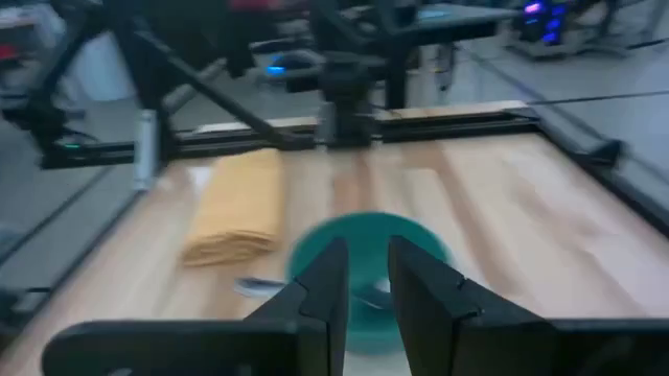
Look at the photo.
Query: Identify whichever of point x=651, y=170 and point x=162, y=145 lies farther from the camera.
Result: Point x=651, y=170
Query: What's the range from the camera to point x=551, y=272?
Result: About 37.0 centimeters
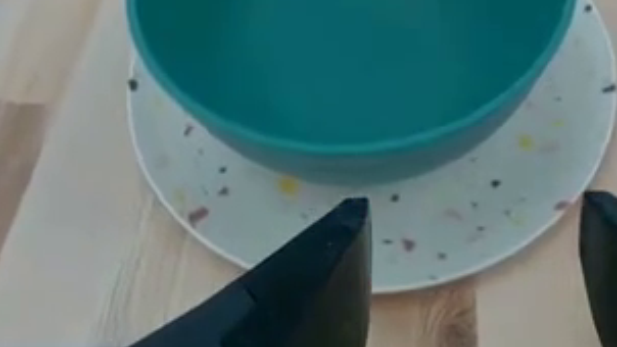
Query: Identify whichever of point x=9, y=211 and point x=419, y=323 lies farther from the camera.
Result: Point x=9, y=211
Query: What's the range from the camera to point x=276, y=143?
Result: About 18.6 centimeters
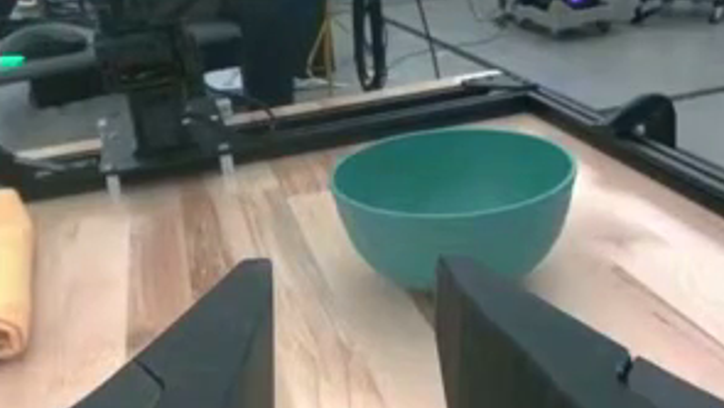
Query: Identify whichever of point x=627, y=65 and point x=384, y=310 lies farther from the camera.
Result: Point x=627, y=65
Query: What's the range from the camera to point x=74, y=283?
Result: About 55.7 centimeters
